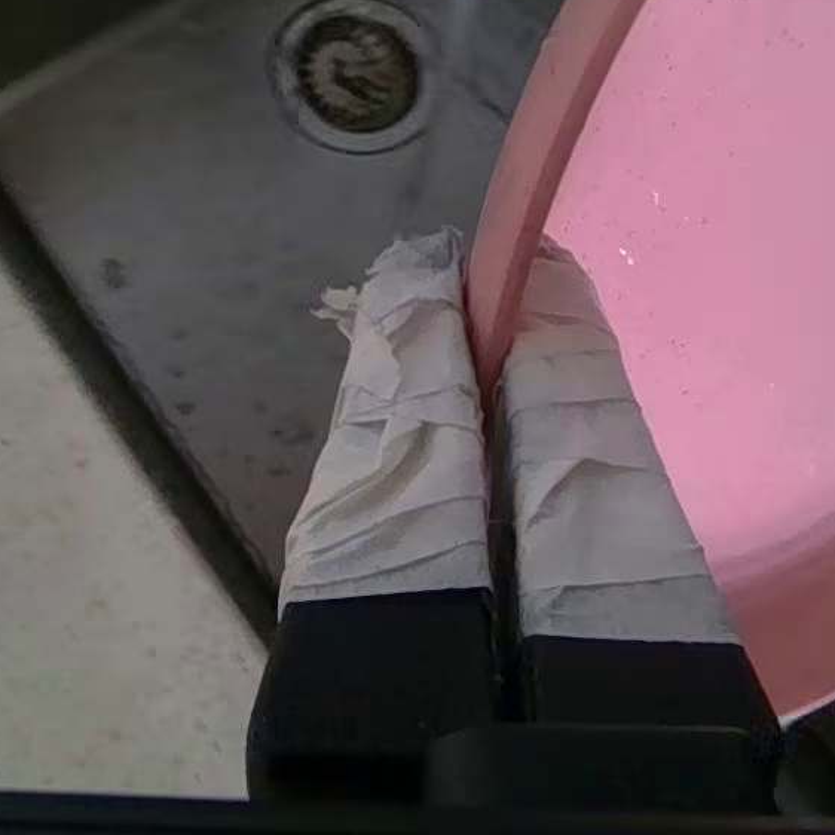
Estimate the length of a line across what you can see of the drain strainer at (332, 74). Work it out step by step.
Actual size ≈ 9.9 cm
Opposite edges: (272, 74), (424, 74)
Size in the image = 424 - 272 = 152 px
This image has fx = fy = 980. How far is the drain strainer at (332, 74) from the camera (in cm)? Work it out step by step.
Depth = focal length · actual size / size in the image = 980 · 9.9 / 152 = 63.8 cm
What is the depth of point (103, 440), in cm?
34.0
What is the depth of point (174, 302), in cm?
56.4
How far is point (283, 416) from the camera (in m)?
0.558
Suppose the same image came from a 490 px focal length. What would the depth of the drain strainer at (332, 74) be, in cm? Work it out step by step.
Depth = focal length · actual size / size in the image = 490 · 9.9 / 152 = 31.9 cm
